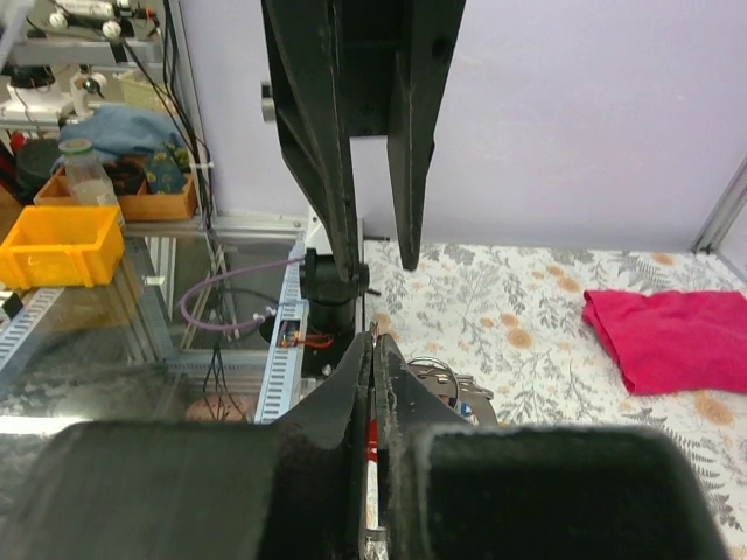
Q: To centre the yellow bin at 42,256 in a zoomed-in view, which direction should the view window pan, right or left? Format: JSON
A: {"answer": "left"}
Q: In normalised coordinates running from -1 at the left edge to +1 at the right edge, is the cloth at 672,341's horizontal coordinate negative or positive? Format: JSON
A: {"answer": "positive"}
